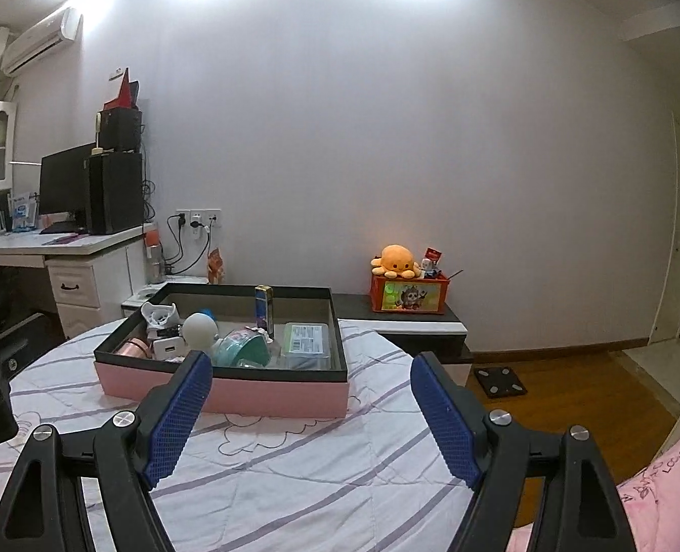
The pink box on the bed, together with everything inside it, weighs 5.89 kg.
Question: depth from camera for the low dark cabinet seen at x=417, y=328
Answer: 3.9 feet

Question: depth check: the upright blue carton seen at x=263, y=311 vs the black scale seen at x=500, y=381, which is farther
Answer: the black scale

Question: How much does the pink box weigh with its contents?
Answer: It weighs 5.89 kg with its contents.

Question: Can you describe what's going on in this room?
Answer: A pink box with a black rim sits on a bed, holding assorted small items, with two gripper jaws in front of it. Behind it are a desk with a monitor and speakers, a plain pale wall, and a low cabinet with an orange plush toy on top of a red box. A wooden floor is visible on the right.

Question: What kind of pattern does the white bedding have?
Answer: The white bedding has grayish-purple stripes along with some line-drawn shapes.

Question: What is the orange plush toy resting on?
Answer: A red box

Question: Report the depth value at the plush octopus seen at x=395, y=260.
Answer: 4.2 feet

